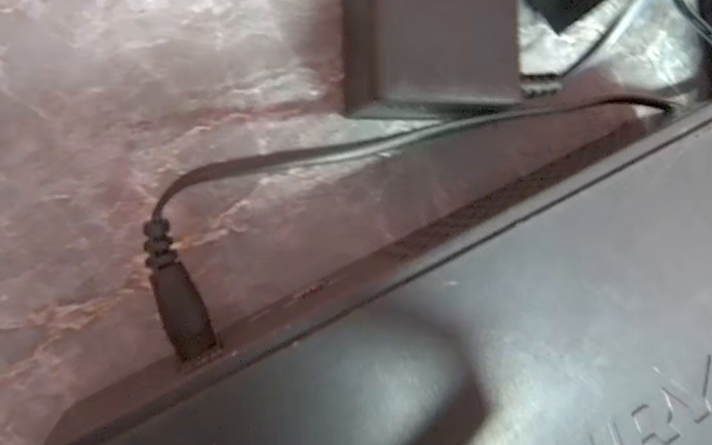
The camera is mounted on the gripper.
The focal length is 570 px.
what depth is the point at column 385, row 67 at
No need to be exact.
The depth of the point at column 385, row 67 is 115 millimeters.

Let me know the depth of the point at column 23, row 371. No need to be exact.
Along the camera's viewing axis, the point at column 23, row 371 is 118 millimeters out.

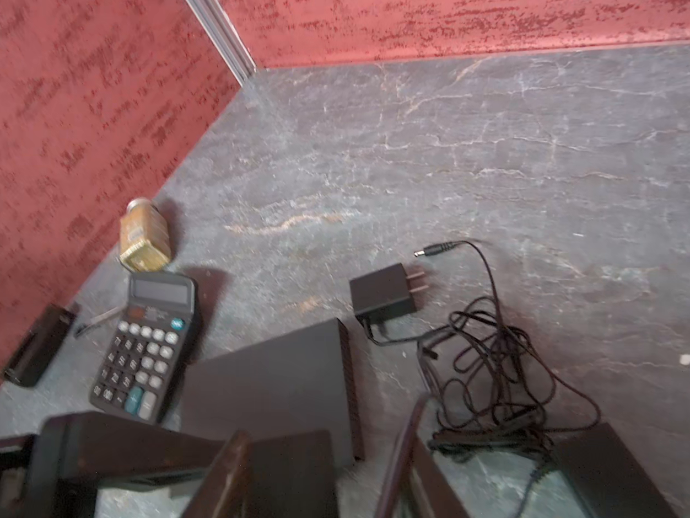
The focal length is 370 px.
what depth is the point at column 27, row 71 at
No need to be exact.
The depth of the point at column 27, row 71 is 479 millimeters.

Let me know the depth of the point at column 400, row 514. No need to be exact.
Along the camera's viewing axis, the point at column 400, row 514 is 96 millimeters out.

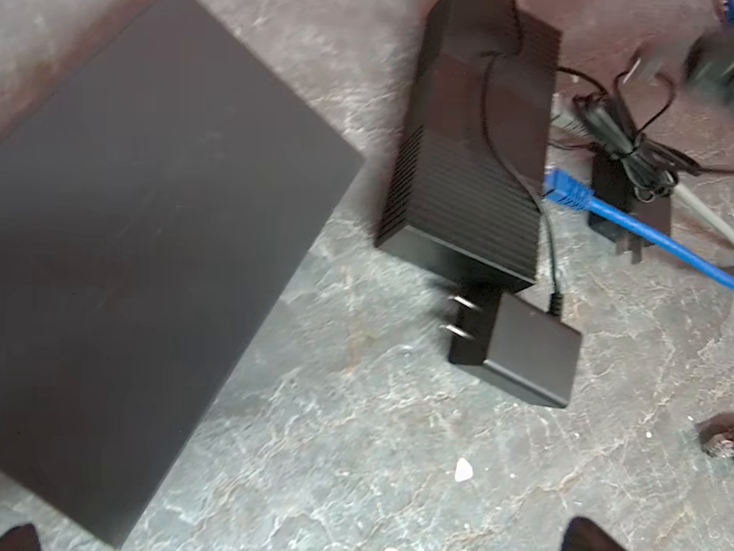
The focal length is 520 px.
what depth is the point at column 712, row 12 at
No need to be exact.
The depth of the point at column 712, row 12 is 463 millimeters.

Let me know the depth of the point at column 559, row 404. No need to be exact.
Along the camera's viewing axis, the point at column 559, row 404 is 248 millimeters out.

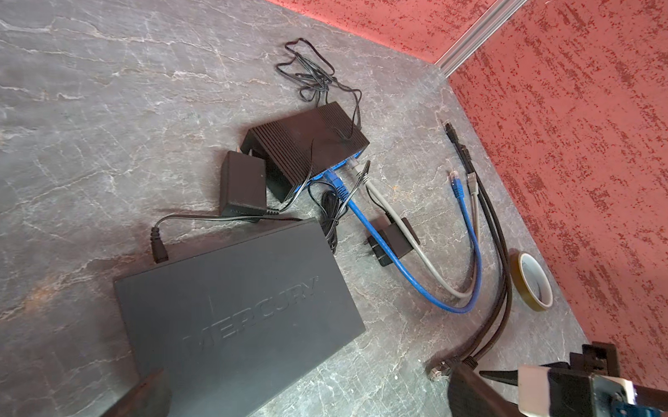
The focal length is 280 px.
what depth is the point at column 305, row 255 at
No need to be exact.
The depth of the point at column 305, row 255 is 237 millimeters.

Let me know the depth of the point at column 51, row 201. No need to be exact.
Along the camera's viewing axis, the point at column 51, row 201 is 170 millimeters out.

